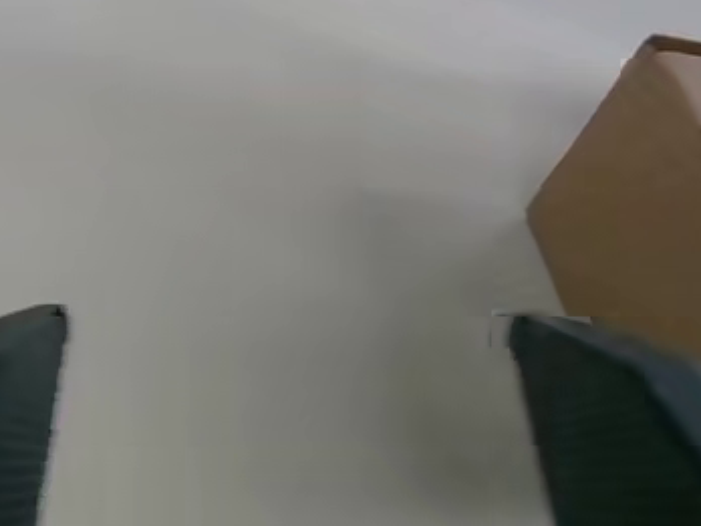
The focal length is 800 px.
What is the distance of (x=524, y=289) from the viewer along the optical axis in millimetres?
212

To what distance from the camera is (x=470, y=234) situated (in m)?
0.216

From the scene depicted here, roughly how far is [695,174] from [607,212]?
0.084 feet

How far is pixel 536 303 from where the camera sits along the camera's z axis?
0.211m

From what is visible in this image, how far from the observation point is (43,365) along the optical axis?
0.088 meters

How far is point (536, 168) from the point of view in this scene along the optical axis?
0.242 meters

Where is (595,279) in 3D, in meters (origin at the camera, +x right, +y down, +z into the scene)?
(0.060, 0.004, 0.207)

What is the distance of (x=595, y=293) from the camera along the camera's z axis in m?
0.206

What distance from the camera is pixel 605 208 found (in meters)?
0.207

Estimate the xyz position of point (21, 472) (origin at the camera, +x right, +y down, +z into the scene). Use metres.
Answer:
(-0.033, 0.021, 0.076)

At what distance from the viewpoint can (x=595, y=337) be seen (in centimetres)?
8.9

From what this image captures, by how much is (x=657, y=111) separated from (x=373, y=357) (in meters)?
0.088

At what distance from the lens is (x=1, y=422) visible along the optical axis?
68 millimetres

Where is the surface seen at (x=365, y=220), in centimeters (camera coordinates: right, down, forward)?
(0.3, -1.1, 20.5)
